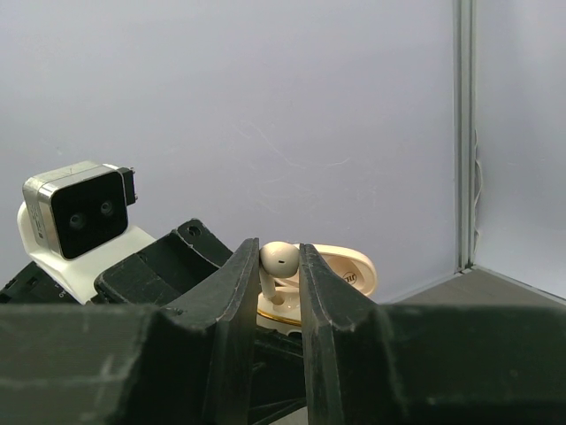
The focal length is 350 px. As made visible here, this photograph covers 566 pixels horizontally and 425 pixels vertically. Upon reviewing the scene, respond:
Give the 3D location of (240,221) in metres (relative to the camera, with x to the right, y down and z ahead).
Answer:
(-0.078, 0.017, 0.610)

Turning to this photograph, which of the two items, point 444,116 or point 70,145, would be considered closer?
point 70,145

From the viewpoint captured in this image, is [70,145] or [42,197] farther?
[70,145]

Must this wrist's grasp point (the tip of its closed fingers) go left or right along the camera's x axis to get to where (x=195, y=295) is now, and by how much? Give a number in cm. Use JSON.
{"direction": "left", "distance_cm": 2.0}

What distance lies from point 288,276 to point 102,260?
10.7cm

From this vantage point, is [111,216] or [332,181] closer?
[111,216]

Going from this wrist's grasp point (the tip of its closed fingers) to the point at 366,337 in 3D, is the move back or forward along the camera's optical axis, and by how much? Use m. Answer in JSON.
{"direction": "back", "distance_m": 0.108}

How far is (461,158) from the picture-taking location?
2.497 ft

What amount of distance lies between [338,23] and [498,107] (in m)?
0.366

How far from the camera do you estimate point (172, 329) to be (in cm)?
4.1

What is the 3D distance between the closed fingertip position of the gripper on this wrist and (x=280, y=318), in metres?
0.036

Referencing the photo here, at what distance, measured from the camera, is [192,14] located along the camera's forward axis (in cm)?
50.7

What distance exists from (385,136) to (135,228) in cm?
57.6

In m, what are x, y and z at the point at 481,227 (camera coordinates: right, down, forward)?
(0.455, 0.035, 0.793)

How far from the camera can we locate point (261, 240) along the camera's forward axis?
2.078 ft

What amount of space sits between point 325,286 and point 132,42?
521mm

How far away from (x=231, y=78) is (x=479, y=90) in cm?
51.9

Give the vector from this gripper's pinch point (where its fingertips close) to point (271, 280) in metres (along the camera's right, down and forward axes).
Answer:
(-0.003, 0.012, 0.005)

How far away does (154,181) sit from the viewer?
1.774 feet

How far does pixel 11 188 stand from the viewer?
0.474 metres

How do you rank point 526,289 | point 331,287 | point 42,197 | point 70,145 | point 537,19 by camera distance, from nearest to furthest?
point 331,287, point 42,197, point 70,145, point 537,19, point 526,289

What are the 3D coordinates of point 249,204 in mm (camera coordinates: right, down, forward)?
(-61, -12, 610)

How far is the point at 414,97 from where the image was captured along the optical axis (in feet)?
2.257

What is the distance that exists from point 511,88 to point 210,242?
2.284ft

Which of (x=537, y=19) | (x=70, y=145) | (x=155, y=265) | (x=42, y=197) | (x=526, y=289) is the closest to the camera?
(x=42, y=197)

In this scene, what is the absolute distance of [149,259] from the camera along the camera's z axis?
0.608 ft

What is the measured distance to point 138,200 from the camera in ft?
1.769
